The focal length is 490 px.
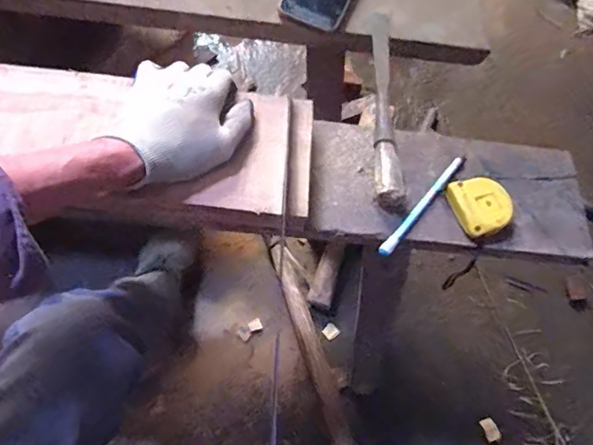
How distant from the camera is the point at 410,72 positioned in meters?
1.179

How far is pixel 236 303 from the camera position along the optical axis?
902 mm

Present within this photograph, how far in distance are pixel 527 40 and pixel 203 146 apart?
1185 millimetres

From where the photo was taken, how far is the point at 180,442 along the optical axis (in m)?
0.812

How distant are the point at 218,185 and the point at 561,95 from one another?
44.21 inches

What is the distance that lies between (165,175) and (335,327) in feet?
1.911

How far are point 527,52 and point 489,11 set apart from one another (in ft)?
0.504

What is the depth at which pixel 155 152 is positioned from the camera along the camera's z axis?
405 millimetres

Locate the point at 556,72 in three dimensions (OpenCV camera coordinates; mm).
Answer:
(665, -383, 1258)

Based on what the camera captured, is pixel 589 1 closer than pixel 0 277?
No

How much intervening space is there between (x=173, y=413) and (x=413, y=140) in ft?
2.008

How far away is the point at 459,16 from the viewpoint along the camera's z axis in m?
1.332

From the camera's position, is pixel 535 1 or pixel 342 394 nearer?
pixel 342 394

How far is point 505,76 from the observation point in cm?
129.5

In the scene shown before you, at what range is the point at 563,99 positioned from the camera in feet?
4.048

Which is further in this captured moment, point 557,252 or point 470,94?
point 470,94

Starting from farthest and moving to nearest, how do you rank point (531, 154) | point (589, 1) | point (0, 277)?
point (589, 1), point (531, 154), point (0, 277)

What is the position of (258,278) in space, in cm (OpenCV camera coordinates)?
(-7.3, 10.5, 91.3)

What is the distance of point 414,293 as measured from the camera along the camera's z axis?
94.5 centimetres

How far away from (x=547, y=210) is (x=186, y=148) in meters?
0.380

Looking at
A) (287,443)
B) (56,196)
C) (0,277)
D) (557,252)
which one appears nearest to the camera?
(0,277)

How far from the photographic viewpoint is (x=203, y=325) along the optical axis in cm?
88.5

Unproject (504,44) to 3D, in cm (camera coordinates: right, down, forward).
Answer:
(55.4, -47.4, 130.7)
